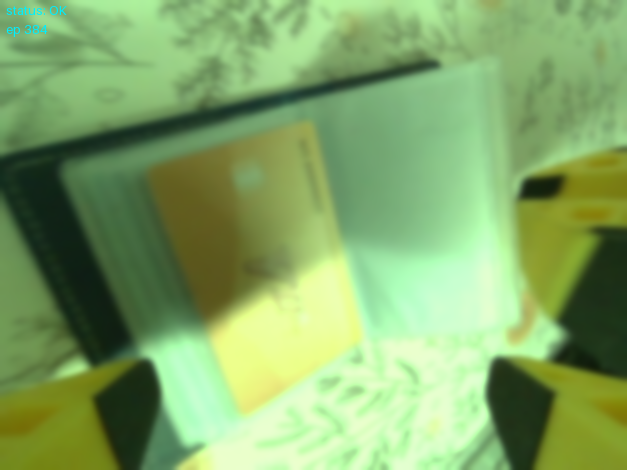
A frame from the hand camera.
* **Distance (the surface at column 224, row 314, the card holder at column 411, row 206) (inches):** 2.8
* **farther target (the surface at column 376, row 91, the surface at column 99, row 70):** surface at column 376, row 91
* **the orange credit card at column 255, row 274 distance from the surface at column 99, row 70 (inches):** 2.8
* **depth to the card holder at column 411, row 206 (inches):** 5.2
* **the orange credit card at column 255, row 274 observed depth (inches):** 4.7
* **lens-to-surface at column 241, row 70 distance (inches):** 4.7
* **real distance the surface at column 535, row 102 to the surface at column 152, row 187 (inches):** 8.7
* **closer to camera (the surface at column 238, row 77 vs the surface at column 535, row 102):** surface at column 238, row 77
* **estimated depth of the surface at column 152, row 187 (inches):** 3.9
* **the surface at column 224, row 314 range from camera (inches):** 4.6
